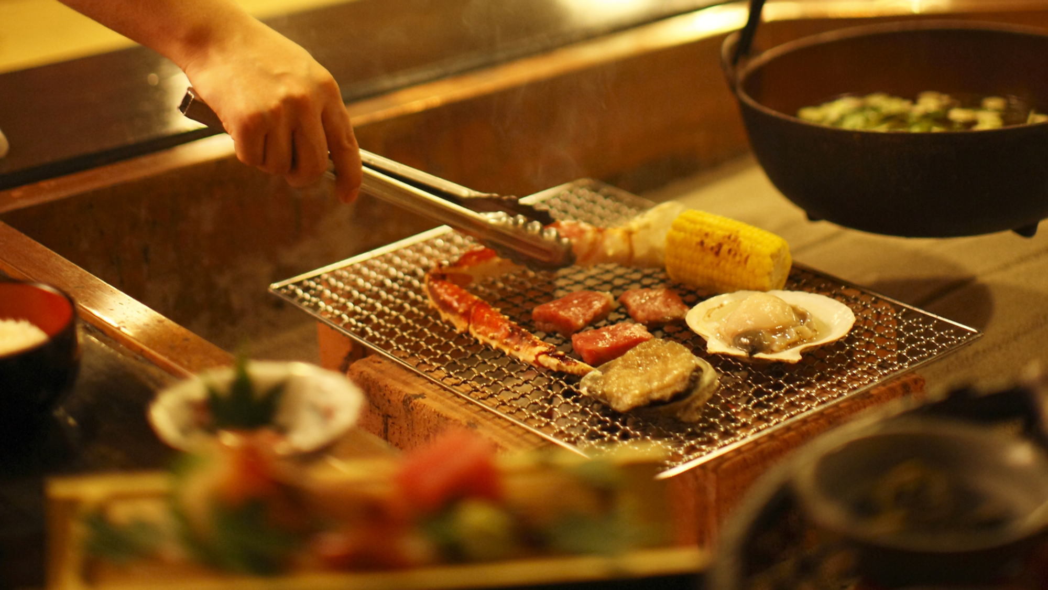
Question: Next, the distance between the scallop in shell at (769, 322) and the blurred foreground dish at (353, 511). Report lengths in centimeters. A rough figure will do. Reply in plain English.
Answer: The blurred foreground dish at (353, 511) lies at a distance from the scallop in shell at (769, 322) of about 46cm.

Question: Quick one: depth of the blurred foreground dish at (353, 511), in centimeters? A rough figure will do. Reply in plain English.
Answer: The blurred foreground dish at (353, 511) is at a depth of 62cm.

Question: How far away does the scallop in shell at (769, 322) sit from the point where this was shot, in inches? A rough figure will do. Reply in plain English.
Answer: Measured from the camera, the scallop in shell at (769, 322) is 39in away.

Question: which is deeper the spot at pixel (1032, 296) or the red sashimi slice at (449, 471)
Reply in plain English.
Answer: Between the spot at pixel (1032, 296) and the red sashimi slice at (449, 471), the more distant from the lens is the spot at pixel (1032, 296).

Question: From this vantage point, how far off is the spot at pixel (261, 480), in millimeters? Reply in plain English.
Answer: In camera coordinates, the spot at pixel (261, 480) has a depth of 608mm.

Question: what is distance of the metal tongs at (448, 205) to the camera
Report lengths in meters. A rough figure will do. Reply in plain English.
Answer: From the lens, the metal tongs at (448, 205) is about 0.95m away.

